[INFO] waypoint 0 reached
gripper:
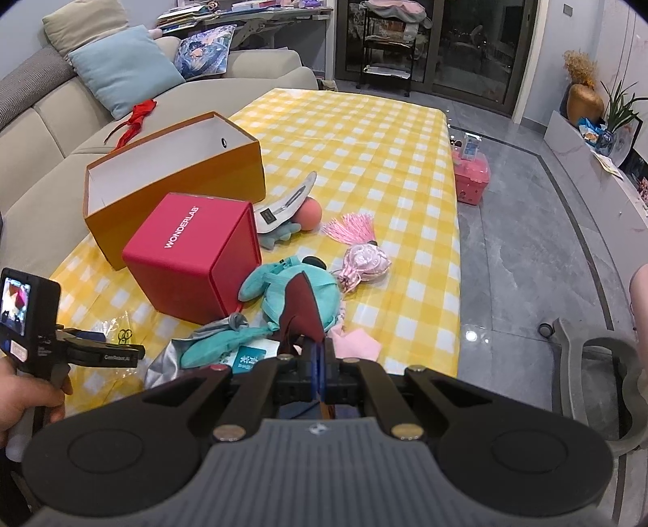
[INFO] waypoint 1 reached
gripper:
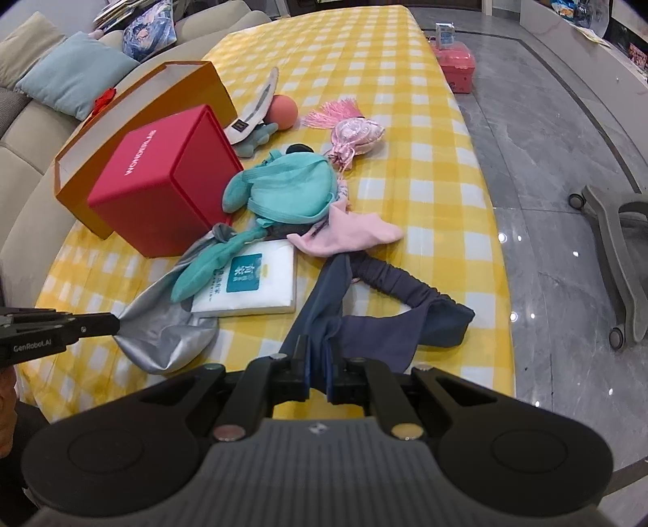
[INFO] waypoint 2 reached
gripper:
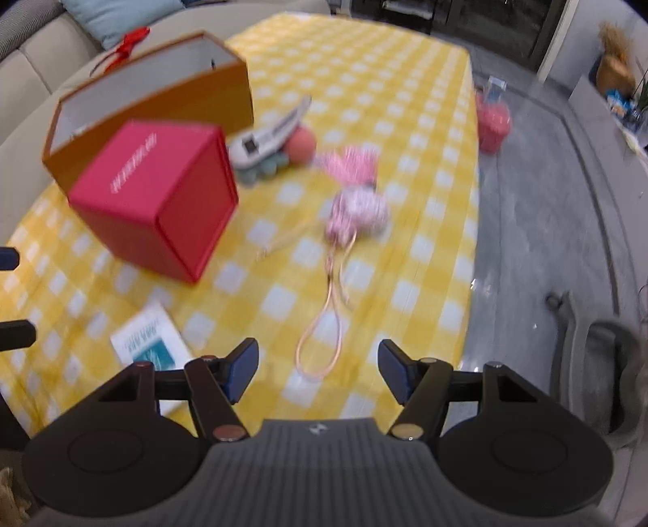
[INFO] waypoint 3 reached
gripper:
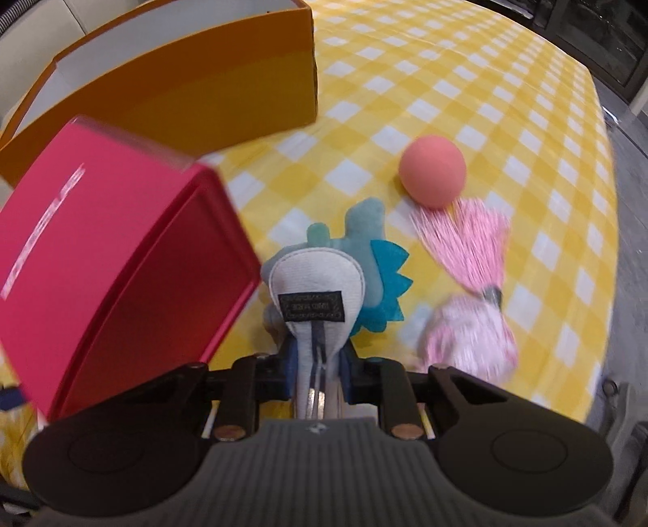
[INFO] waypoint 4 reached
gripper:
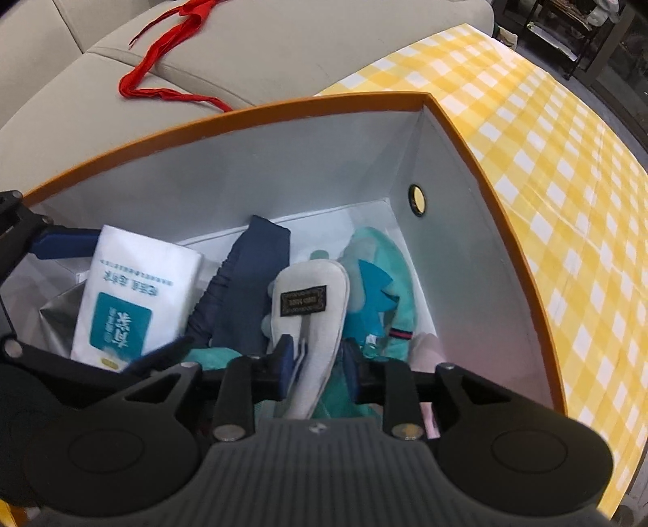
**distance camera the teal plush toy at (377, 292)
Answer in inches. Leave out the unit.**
7.3

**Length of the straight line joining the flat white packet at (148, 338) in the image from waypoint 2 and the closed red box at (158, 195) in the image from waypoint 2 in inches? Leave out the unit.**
5.4

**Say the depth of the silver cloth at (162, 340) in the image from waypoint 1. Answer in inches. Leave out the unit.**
9.8

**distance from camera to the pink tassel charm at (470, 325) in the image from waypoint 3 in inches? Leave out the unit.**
6.2

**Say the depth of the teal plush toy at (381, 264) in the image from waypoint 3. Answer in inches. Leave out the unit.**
6.1

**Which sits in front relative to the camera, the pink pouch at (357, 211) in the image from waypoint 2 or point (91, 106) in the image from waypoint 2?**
pink pouch at (357, 211) in the image from waypoint 2

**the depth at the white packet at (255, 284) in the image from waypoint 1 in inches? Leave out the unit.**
10.4

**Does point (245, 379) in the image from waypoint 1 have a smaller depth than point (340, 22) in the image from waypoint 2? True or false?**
True

